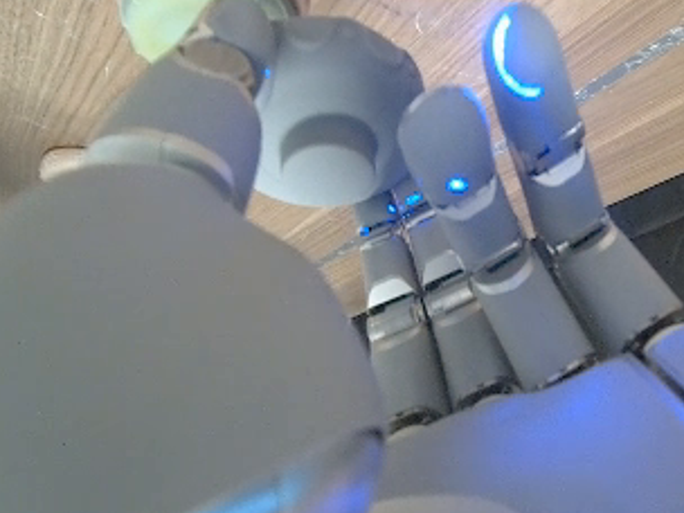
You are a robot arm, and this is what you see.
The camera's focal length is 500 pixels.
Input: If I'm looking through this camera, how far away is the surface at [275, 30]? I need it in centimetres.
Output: The depth is 13.2 cm.
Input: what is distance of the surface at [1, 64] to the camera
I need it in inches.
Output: The camera is 14.0 in from the surface at [1, 64].
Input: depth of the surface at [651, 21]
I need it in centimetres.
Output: I'd say 30.6 cm.
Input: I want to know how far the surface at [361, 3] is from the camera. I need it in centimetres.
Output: 30.1 cm from the camera.
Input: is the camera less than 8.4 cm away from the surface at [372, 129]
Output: No
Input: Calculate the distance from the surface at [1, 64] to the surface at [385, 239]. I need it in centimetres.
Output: The distance is about 30.1 cm.
